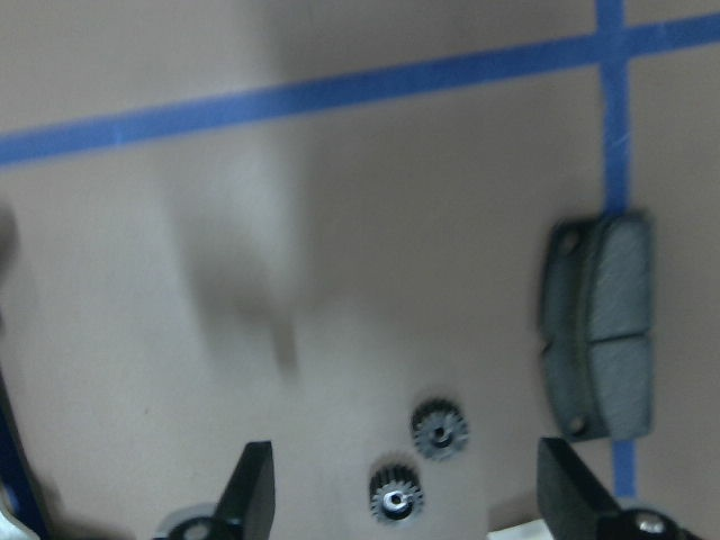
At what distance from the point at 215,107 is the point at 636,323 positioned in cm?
17.0

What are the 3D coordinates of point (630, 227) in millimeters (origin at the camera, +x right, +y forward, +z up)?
(96, 186, 16)

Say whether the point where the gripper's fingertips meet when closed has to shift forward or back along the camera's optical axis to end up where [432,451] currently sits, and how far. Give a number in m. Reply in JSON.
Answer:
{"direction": "forward", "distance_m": 0.043}

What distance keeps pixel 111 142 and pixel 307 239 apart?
0.074 metres

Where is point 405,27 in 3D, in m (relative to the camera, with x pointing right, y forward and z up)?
(0.014, 0.174, 0.082)

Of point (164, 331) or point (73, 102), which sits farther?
point (164, 331)

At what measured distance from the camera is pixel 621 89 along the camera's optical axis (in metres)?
0.184

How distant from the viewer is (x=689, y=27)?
0.593 ft

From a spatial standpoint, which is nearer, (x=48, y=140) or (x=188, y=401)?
(x=48, y=140)

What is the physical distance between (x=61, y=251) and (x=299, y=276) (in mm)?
84

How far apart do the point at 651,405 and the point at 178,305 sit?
0.185 m

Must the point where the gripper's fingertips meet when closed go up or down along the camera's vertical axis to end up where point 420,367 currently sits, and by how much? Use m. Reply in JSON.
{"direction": "up", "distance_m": 0.020}

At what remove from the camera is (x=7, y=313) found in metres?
0.188

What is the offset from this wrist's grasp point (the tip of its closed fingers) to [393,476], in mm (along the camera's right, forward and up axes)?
(0, 50, -25)

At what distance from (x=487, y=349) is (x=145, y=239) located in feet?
0.440

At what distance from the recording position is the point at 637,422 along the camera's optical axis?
0.204m

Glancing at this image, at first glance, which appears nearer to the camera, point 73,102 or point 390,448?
point 73,102

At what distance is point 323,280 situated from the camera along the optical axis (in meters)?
0.193

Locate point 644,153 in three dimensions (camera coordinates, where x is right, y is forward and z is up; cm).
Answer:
(10.3, 19.0, 4.3)

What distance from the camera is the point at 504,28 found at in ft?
0.580

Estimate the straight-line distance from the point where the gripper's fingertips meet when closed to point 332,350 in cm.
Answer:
5.4

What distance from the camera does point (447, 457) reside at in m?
0.207

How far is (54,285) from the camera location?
18.7 cm

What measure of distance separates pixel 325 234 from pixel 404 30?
0.074 meters

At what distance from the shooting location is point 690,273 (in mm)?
203
